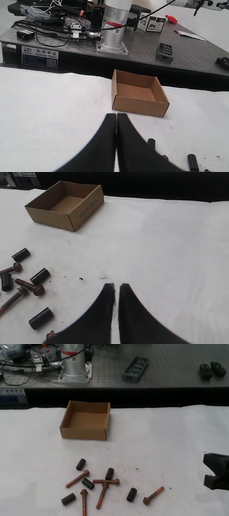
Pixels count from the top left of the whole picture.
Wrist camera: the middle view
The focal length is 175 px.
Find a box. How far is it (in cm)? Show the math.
Position in the image: (82, 212)
Edge pixels: (29, 202), (97, 209)
Size in pixels = √((97 - 29)² + (209 - 202)²) = 68 px
Actual size ≈ 18.2 cm
Depth = focal length × actual size / size in pixels = 175 × 18.2 / 68 = 46.8 cm
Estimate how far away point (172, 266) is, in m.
0.331
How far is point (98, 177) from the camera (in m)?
0.588
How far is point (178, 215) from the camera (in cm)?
43.7
